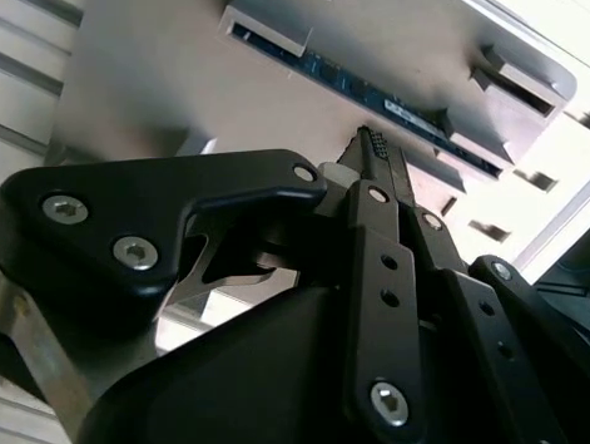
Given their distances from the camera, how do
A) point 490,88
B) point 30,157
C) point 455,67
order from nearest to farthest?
point 490,88
point 455,67
point 30,157

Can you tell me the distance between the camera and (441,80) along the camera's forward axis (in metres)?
0.226

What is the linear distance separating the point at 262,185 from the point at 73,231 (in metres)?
0.041

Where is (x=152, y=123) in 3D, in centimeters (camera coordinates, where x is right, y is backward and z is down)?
(-7.2, -25.5, -5.0)

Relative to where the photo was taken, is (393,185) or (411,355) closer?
(411,355)

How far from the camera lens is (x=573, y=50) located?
21.6 centimetres

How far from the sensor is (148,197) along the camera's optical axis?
0.090 m

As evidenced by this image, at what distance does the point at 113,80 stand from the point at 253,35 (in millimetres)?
82

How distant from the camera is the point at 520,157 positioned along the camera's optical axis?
244 mm

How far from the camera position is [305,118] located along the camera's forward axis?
9.60 inches

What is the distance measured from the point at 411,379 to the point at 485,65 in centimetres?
18.9

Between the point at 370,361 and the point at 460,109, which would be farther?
the point at 460,109

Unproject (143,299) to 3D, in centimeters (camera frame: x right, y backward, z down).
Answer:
(-2.2, -7.5, 1.1)

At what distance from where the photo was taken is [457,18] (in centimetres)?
21.0

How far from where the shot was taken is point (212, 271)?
0.112 m

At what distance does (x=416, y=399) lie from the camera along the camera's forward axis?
2.74 inches

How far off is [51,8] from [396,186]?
19.4cm

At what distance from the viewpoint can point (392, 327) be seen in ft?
0.264

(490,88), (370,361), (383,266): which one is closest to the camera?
(370,361)

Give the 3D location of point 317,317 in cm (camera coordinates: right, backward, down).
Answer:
(0.4, -8.7, 1.6)

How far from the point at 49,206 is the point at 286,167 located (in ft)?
0.173

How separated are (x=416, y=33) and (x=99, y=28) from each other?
5.73 inches

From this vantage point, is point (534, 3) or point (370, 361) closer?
point (370, 361)
